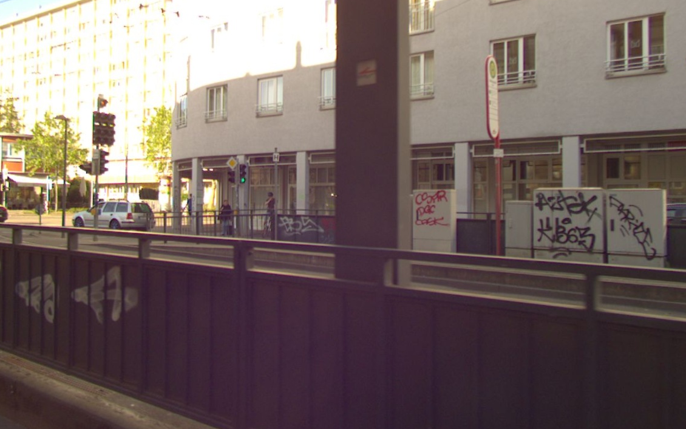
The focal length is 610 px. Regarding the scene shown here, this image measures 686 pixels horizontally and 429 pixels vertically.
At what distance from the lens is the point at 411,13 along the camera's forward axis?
2.29 meters

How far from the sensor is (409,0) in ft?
7.59

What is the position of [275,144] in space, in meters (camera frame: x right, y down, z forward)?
(-2.79, -2.78, 24.79)

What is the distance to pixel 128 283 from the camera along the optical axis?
35.8ft

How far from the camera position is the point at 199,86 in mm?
27417

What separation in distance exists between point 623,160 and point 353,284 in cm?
1327

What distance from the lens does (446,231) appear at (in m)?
12.7

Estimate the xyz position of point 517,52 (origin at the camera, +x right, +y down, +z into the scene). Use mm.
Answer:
(5353, -4911, 19554)

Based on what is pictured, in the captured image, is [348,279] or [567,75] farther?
[567,75]

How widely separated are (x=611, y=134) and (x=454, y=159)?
6.62 meters

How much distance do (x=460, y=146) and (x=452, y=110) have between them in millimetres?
1180

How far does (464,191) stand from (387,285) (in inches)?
391

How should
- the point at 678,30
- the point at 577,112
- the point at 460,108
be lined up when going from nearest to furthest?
the point at 678,30, the point at 577,112, the point at 460,108

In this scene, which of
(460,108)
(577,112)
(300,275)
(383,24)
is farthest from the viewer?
(460,108)

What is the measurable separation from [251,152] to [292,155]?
2263 mm

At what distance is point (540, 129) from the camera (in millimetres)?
19233

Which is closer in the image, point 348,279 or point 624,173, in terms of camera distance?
point 348,279

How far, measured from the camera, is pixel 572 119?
1873 centimetres

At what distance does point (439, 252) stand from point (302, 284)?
309cm

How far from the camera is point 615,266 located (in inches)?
455

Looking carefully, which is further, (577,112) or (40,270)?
(577,112)

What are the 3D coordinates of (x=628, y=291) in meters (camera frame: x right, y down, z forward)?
(4.08, 1.06, 9.56)

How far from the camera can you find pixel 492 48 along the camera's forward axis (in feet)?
65.8
